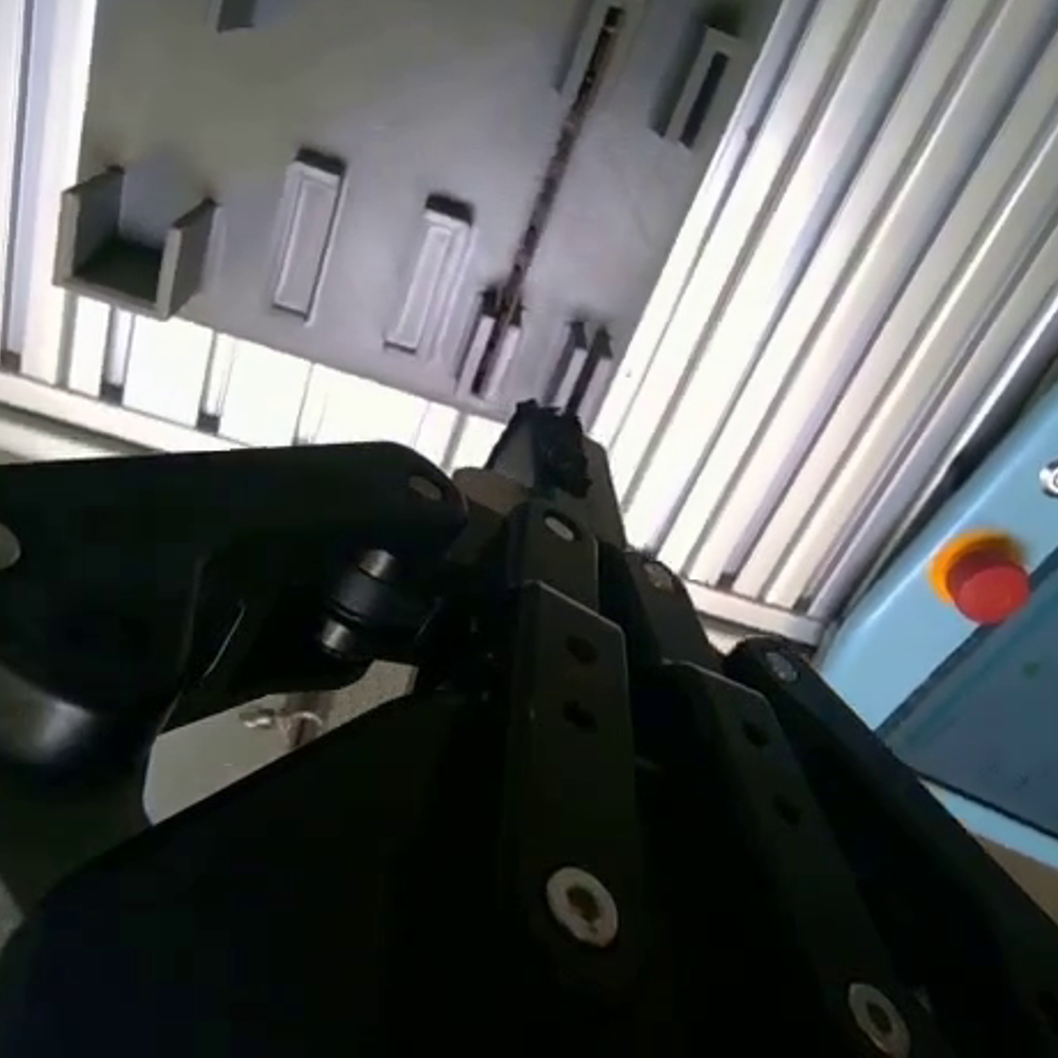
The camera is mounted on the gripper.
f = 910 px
How wide is the red button where the fingers would close on it? Reply in plain English. Close to 0.029m.
If I'm looking through this camera, how far away is the red button? Reply in plain English. 0.356m or so.
